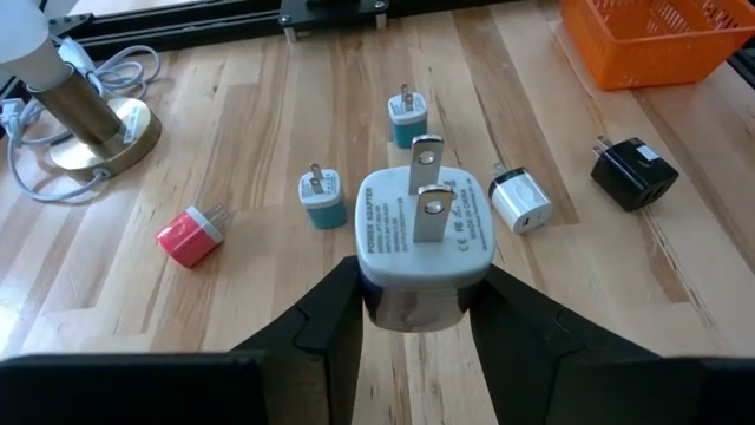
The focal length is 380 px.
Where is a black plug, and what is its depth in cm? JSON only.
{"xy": [632, 172], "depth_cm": 25.1}
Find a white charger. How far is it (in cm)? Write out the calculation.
Pixel: (422, 252)
Edges: (357, 244), (490, 222)
Size in the image = sqrt((490 - 357)**2 + (244 - 222)**2) = 135 px
True size ~ 2.8 cm
Depth = focal length * true size / size in the image = 380 * 2.8 / 135 = 7.9 cm
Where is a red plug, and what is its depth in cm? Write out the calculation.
Pixel: (190, 236)
Edges: (169, 254), (223, 208)
Size in the image = sqrt((223 - 169)**2 + (254 - 208)**2) = 71 px
True size ~ 5.2 cm
Depth = focal length * true size / size in the image = 380 * 5.2 / 71 = 27.8 cm
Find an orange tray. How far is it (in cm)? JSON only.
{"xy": [651, 41], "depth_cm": 29.2}
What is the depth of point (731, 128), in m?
0.302
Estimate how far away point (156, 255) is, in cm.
29.8
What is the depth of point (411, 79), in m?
0.386
